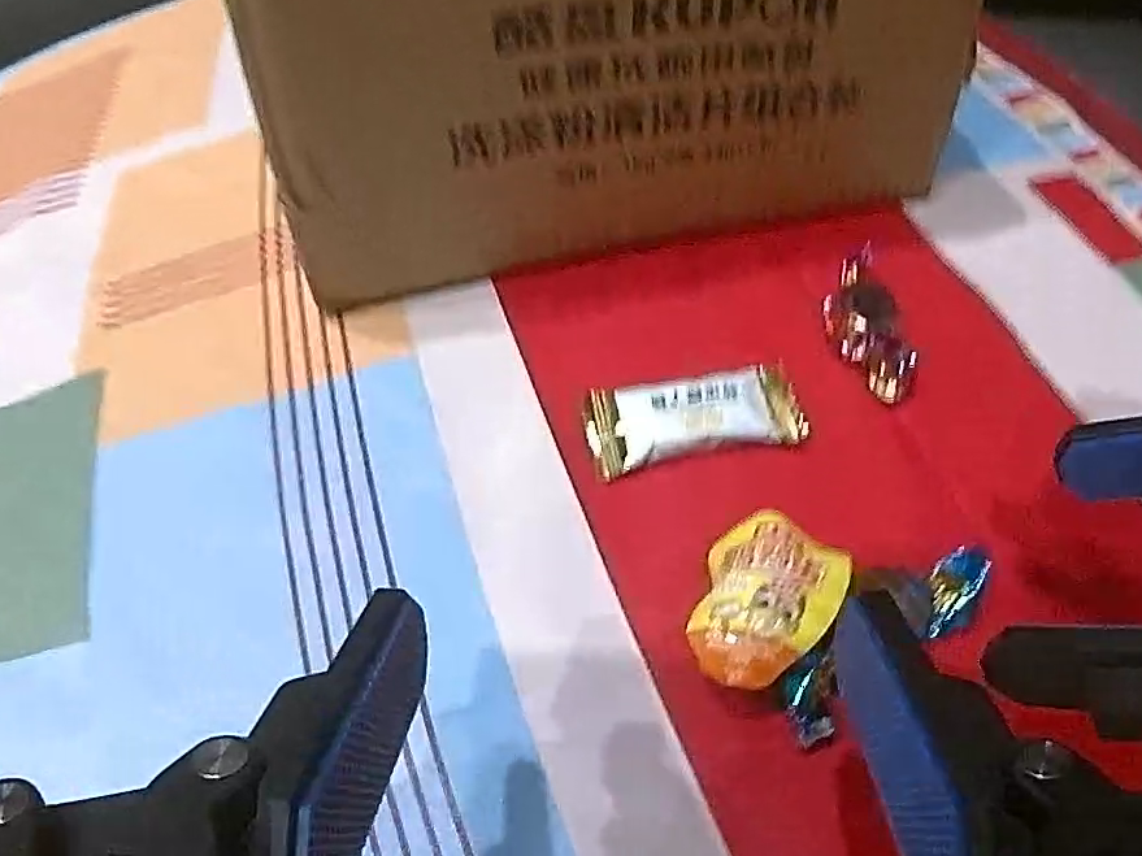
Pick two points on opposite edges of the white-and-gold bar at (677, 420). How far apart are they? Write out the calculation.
Actual size ≈ 5.9 cm
Edges: (586, 438), (796, 398)
Size in pixels = √((796 - 586)² + (438 - 398)²) = 214 px
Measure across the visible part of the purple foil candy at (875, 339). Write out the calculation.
Actual size ≈ 3.9 cm
Edges: (838, 283), (910, 391)
Size in pixels = √((910 - 838)² + (391 - 283)²) = 130 px
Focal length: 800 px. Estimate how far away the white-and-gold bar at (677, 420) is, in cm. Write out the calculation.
Depth = focal length × actual size / size in pixels = 800 × 5.9 / 214 = 22.1 cm
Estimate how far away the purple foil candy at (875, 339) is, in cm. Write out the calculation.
Depth = focal length × actual size / size in pixels = 800 × 3.9 / 130 = 24.0 cm
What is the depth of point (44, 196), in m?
0.31
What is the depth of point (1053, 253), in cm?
27.7
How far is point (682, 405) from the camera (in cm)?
21.4
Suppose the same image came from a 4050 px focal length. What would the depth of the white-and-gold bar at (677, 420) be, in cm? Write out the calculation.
Depth = focal length × actual size / size in pixels = 4050 × 5.9 / 214 = 111.7 cm
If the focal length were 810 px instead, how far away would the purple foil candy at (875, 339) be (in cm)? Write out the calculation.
Depth = focal length × actual size / size in pixels = 810 × 3.9 / 130 = 24.3 cm
